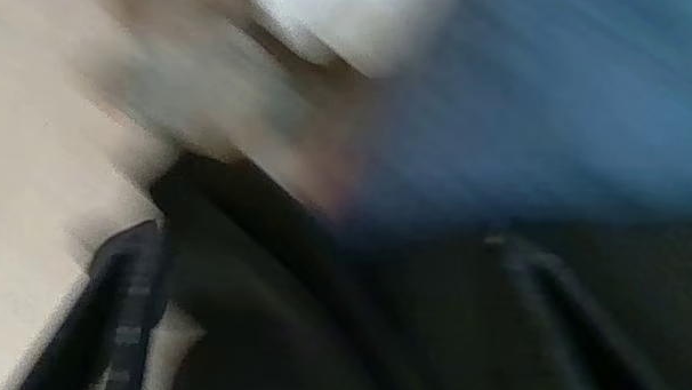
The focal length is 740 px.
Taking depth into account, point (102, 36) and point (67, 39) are 3.8 cm apart.
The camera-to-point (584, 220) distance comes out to 21.1 cm.
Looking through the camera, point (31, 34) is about 80.5 cm away.
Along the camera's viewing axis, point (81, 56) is 81.4 cm out.
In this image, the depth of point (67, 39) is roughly 81.6 cm.
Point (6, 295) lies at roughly 72.6 cm from the camera.
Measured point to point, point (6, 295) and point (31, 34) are 29.0 cm apart.
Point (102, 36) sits 82.7 cm from the camera.
